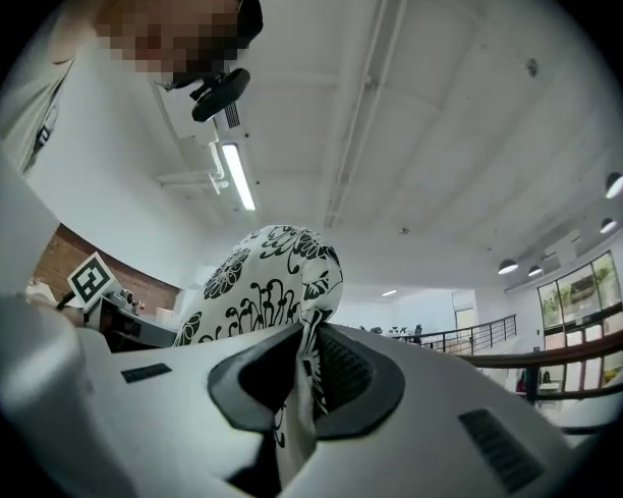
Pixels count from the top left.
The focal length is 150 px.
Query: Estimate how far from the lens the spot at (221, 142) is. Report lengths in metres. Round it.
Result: About 2.45 metres.
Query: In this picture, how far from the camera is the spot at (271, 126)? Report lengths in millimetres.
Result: About 2439 millimetres.
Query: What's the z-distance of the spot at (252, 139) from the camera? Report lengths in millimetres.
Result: About 2568 millimetres.
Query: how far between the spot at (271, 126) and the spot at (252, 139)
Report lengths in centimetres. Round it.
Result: About 44 centimetres.
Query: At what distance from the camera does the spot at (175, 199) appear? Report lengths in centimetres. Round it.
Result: About 272 centimetres.
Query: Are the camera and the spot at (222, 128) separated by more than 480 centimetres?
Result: No.
